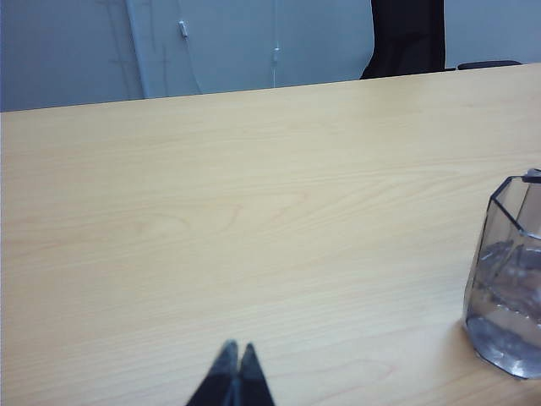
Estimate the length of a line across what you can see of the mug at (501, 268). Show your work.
True size: about 11.5 cm
Edges: (501, 183), (501, 370)
Size in the image = 370 - 183 = 187 px
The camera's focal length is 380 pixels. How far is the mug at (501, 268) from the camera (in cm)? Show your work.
Depth = focal length * true size / size in the image = 380 * 11.5 / 187 = 23.4 cm
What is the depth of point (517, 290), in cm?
20.8
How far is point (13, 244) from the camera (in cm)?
34.6
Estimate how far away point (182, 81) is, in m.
1.79
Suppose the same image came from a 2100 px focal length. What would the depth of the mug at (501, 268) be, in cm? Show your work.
Depth = focal length * true size / size in the image = 2100 * 11.5 / 187 = 129.1 cm
